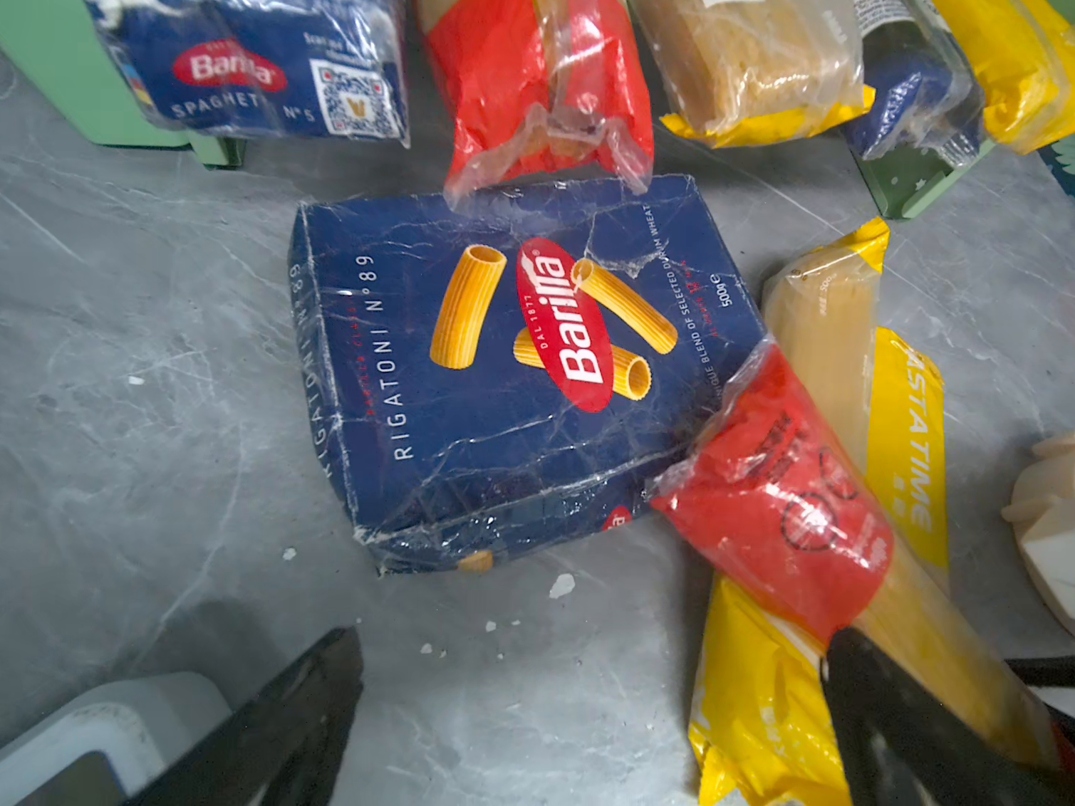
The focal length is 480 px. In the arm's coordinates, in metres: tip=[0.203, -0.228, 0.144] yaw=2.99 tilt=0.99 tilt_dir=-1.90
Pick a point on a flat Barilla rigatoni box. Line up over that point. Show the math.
Flat Barilla rigatoni box: pixel (504, 374)
Spot straight below the gripper: (509, 661)
Error right in the image ≈ -0.018 m
Error up in the image ≈ 0.097 m
Image right, in the arm's axes = (cos(yaw), sin(yaw)) = (cos(2.99), sin(2.99)) = (-0.989, 0.151)
Image up, in the arm's axes = (-sin(yaw), cos(yaw)) = (-0.151, -0.989)
Move = error right * image right + error up * image up = -0.018 * (-0.989, 0.151) + 0.097 * (-0.151, -0.989) = (0.003, -0.099) m
Target = tip + move = (0.203, -0.228) + (0.003, -0.099) = (0.206, -0.327) m
Distance to move = sqrt(0.003^2 + (-0.099)^2) = 0.099 m
Lined up before moving (within 0.02 m)? 0.099 >= 0.02, so no
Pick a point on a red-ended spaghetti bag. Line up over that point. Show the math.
Red-ended spaghetti bag: pixel (776, 498)
Spot straight below the gripper: (509, 661)
Error right in the image ≈ 0.081 m
Error up in the image ≈ 0.048 m
Image right, in the arm's axes = (cos(yaw), sin(yaw)) = (cos(2.99), sin(2.99)) = (-0.989, 0.151)
Image up, in the arm's axes = (-sin(yaw), cos(yaw)) = (-0.151, -0.989)
Move = error right * image right + error up * image up = 0.081 * (-0.989, 0.151) + 0.048 * (-0.151, -0.989) = (-0.087, -0.035) m
Target = tip + move = (0.203, -0.228) + (-0.087, -0.035) = (0.116, -0.263) m
Distance to move = sqrt((-0.087)^2 + (-0.035)^2) = 0.094 m
Lined up before moving (within 0.02 m)? 0.094 >= 0.02, so no
